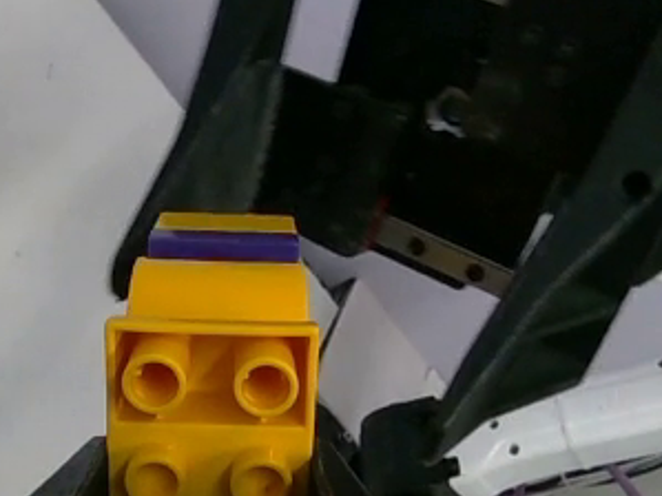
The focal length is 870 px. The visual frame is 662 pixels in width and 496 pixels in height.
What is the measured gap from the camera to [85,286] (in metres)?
0.60

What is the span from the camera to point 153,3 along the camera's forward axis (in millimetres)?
797

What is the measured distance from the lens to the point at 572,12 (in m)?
0.23

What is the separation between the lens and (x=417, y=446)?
1.928 feet

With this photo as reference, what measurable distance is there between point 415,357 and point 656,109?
743mm

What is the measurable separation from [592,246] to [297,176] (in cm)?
9.9

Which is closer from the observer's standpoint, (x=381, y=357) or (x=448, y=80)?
(x=448, y=80)

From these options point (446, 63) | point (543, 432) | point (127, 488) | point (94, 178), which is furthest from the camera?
point (94, 178)

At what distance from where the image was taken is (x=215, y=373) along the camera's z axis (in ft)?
0.42

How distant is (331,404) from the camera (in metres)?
0.78

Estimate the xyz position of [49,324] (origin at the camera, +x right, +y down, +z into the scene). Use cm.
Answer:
(-18.7, 5.0, 56.1)

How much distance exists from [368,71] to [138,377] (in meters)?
0.16

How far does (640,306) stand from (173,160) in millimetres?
691

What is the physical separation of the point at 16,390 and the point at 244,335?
0.44 meters

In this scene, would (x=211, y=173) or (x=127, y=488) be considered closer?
(x=127, y=488)

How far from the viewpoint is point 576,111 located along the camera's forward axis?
0.767 ft

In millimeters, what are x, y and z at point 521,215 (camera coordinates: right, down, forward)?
(55, -9, 264)

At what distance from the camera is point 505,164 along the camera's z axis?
26.1 cm

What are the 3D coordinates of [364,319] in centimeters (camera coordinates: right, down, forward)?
(3.3, 7.4, 88.8)

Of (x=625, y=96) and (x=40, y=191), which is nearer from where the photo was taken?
(x=625, y=96)

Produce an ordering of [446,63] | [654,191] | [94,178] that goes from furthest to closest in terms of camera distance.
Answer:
[94,178]
[446,63]
[654,191]

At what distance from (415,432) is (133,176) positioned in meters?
0.31

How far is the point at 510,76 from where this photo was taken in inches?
9.38
